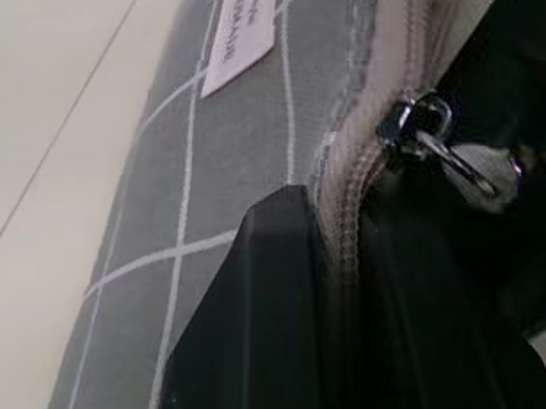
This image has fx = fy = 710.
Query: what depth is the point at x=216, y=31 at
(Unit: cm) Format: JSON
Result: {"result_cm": 17.0}
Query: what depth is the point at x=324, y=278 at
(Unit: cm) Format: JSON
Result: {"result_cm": 7.5}
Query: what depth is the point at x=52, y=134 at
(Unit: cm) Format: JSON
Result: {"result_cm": 26.4}
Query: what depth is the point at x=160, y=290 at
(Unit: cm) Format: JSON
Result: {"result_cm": 14.5}
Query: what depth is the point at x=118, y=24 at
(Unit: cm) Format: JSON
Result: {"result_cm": 27.9}
